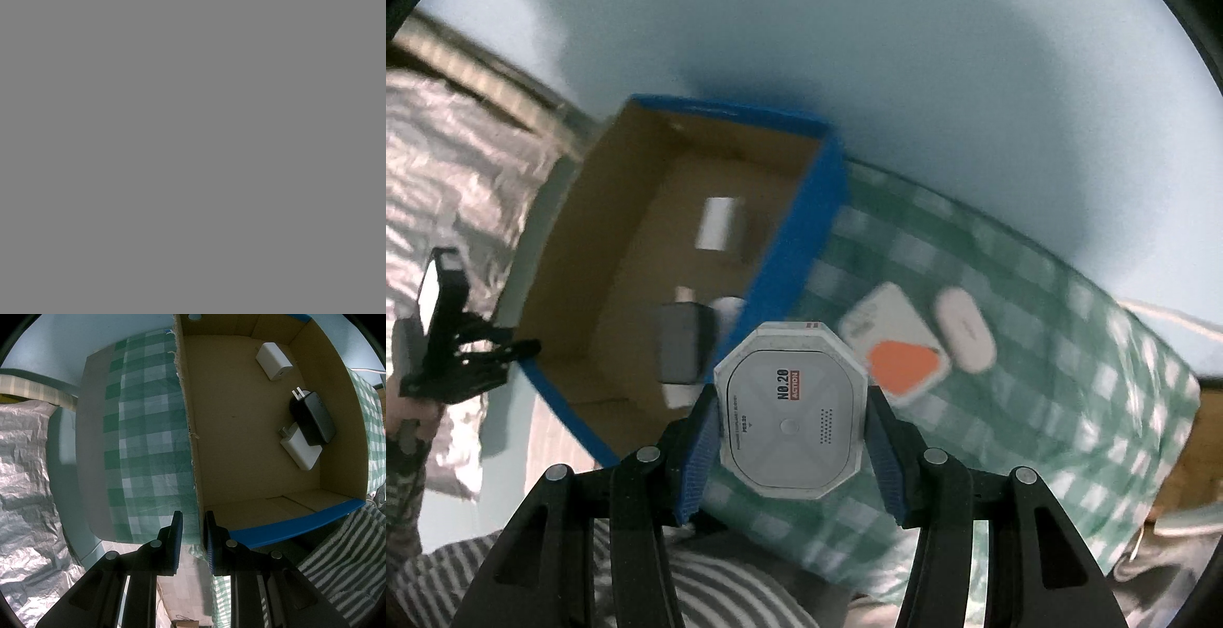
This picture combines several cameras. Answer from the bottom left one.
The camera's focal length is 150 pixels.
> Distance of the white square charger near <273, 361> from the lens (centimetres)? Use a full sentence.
The white square charger near <273, 361> is at a depth of 14.4 cm.
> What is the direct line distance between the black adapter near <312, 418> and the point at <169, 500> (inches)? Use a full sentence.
The distance separating the black adapter near <312, 418> and the point at <169, 500> is roughly 8.7 in.
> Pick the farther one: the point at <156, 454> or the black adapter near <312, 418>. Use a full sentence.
In terms of distance to the camera, between the point at <156, 454> and the black adapter near <312, 418> the larger belongs to the point at <156, 454>.
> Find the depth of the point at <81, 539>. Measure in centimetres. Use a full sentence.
The point at <81, 539> is at a depth of 31.9 cm.
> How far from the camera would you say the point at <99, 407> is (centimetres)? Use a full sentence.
In this image, the depth of the point at <99, 407> is roughly 19.9 cm.
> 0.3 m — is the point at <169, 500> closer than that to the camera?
yes
